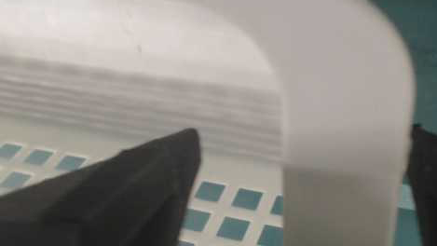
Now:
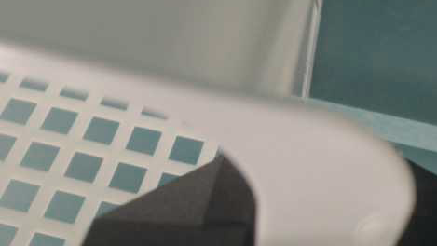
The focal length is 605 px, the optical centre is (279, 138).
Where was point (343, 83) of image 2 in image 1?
hidden
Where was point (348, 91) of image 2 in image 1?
hidden
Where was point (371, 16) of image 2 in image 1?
hidden
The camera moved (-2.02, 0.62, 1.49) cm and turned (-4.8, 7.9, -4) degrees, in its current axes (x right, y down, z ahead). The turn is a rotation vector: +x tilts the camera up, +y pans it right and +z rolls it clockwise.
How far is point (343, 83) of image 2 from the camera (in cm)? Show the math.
In image 1: hidden, so can't triangulate
Depth by eye ≈ 21.7 cm
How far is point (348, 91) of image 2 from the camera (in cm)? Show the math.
In image 1: hidden, so can't triangulate
Depth by eye ≈ 21.8 cm
